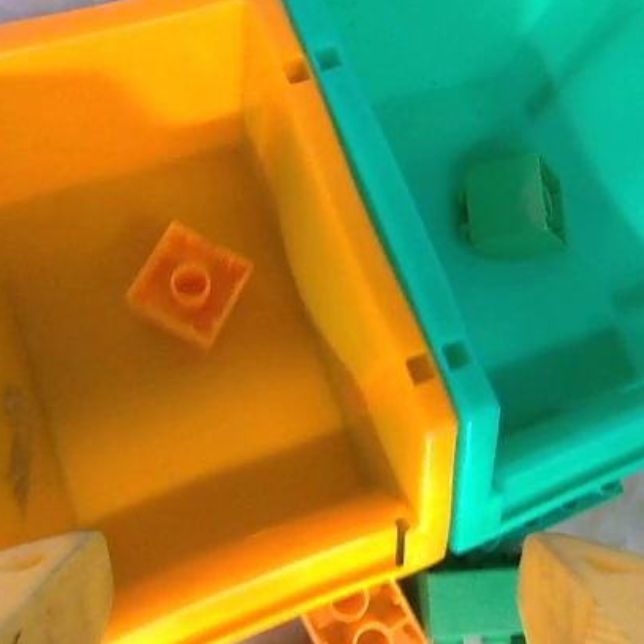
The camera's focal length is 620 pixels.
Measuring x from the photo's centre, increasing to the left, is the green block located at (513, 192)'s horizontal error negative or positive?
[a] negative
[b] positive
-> a
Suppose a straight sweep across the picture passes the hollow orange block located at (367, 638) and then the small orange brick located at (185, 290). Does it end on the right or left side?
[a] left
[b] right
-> a
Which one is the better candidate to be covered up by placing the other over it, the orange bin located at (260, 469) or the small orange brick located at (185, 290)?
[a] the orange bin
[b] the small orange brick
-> b
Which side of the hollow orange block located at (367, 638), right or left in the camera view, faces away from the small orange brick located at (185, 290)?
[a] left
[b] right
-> b
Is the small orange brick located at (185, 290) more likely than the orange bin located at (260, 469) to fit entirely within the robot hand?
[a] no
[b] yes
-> b
